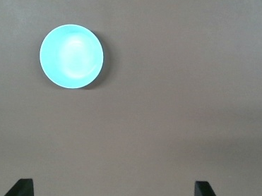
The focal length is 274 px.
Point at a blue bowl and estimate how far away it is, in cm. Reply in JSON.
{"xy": [71, 55], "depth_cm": 55.2}
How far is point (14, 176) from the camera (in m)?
0.587
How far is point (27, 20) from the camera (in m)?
0.546
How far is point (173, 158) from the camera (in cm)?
57.6
